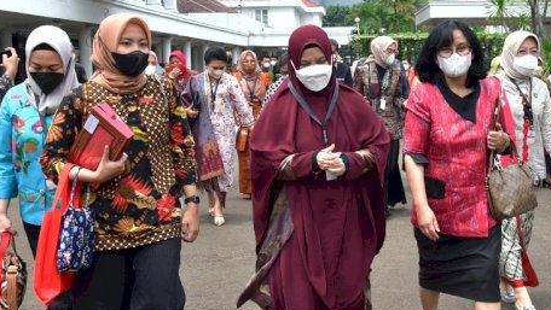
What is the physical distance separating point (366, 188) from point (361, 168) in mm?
181

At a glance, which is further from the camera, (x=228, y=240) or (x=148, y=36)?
(x=228, y=240)

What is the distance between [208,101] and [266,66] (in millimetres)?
12573

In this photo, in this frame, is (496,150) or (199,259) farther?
(199,259)

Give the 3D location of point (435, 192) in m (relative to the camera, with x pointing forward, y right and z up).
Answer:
(3.76, 0.82, -0.19)

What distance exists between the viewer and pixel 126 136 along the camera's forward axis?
3070 millimetres

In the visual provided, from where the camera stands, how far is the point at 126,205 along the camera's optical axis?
3246 millimetres

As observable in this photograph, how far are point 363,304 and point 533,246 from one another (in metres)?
3.22

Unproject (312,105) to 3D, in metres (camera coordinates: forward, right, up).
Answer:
(3.66, 0.18, 0.25)

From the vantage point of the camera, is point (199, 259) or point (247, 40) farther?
point (247, 40)

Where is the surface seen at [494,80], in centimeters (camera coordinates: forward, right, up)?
(388, 118, 40)

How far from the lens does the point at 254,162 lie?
368 centimetres

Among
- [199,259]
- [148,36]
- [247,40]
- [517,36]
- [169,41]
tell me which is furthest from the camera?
[247,40]

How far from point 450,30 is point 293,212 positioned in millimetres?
1234

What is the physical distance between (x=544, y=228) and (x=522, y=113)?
2.84 meters

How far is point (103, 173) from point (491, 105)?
1976 millimetres

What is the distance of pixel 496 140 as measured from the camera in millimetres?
3709

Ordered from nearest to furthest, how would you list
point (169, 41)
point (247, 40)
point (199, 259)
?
point (199, 259) → point (169, 41) → point (247, 40)

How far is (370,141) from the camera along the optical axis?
3648 mm

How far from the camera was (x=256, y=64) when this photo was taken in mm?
9677

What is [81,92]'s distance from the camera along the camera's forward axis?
10.6 feet

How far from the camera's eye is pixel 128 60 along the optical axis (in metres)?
3.20

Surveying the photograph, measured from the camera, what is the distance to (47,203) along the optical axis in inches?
150
